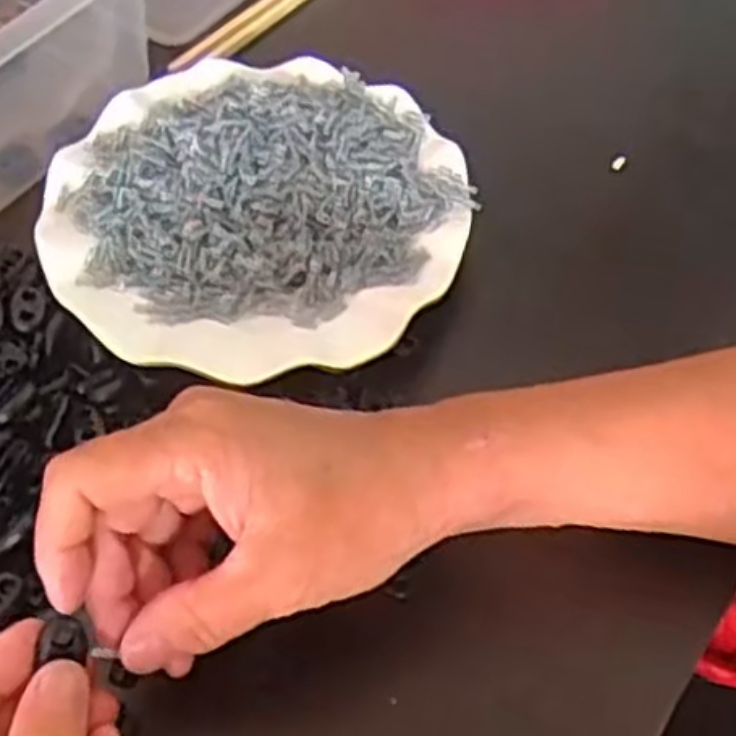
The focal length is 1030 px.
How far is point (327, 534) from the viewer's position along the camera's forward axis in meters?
0.304

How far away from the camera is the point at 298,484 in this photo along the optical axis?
30.2cm

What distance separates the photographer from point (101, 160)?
0.463 metres

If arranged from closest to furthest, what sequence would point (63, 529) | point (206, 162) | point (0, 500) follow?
point (63, 529), point (0, 500), point (206, 162)

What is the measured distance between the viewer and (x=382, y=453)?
1.037 feet

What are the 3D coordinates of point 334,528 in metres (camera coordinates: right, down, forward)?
(-0.010, 0.047, 0.305)

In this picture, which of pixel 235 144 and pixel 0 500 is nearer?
pixel 0 500

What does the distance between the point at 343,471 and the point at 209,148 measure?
0.208 metres

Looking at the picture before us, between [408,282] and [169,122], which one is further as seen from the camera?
[169,122]

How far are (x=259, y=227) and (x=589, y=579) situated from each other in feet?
0.653

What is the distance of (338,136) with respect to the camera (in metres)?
0.463

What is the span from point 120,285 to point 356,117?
13.4cm

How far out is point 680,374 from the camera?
0.355m

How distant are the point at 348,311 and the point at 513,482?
5.09 inches

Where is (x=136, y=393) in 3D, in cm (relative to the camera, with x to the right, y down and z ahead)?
(-9.2, 1.0, 40.6)

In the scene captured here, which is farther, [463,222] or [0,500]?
[463,222]

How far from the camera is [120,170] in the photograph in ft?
1.497

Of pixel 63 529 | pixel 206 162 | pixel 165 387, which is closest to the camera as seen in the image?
pixel 63 529

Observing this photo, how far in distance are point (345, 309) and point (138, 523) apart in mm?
146

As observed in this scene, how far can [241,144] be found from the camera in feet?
1.507

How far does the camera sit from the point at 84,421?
1.302 ft

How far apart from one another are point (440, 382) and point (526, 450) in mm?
112

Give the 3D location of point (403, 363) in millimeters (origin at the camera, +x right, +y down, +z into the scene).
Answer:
(14, -2, 424)
